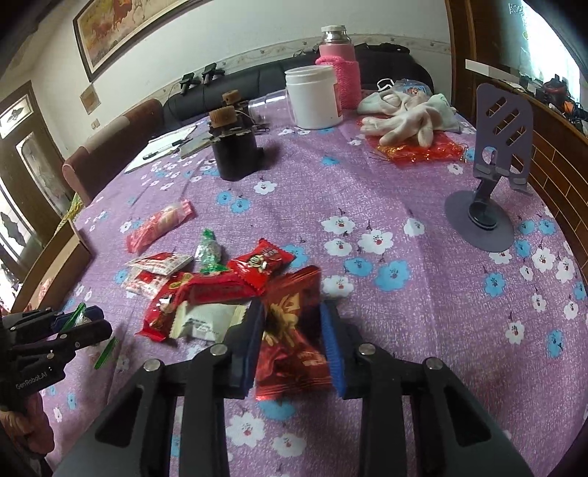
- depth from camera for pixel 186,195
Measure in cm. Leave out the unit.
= 27.9
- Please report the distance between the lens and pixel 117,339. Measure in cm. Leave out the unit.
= 15.7
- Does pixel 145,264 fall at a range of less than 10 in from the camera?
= Yes
